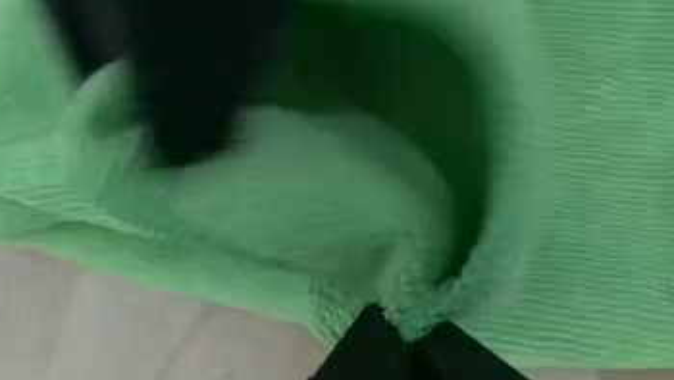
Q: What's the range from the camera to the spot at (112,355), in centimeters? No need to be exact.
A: Depth: 16 centimeters.
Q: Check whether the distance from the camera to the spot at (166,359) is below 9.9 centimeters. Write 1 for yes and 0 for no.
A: 0
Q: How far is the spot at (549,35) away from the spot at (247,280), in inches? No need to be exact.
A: Close to 4 inches.
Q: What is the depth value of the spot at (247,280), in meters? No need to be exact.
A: Roughly 0.15 meters.
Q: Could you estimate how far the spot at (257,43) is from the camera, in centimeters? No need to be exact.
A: Roughly 9 centimeters from the viewpoint.
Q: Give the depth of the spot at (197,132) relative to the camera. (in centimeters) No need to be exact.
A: Looks like 9 centimeters.
